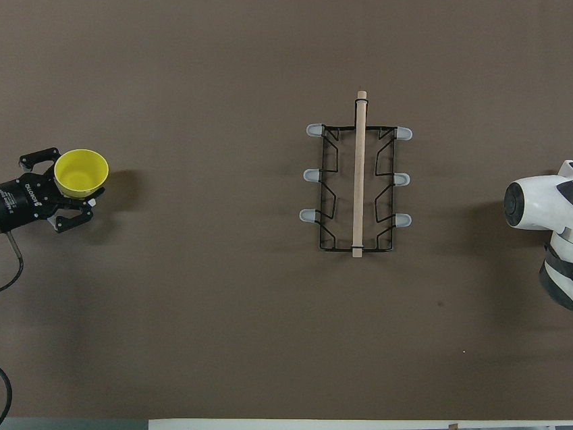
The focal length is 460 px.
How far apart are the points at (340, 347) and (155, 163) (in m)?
0.478
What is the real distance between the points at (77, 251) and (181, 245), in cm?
18.9
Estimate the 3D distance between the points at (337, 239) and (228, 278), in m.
0.210
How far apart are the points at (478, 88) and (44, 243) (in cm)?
85.2
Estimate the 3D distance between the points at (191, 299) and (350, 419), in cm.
35.5
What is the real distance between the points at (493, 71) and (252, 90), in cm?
46.1
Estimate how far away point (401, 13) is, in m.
0.894
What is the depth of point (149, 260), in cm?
83.9
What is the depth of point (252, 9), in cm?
89.2
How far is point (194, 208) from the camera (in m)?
0.853
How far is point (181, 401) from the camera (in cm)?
81.3
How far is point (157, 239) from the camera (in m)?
0.842
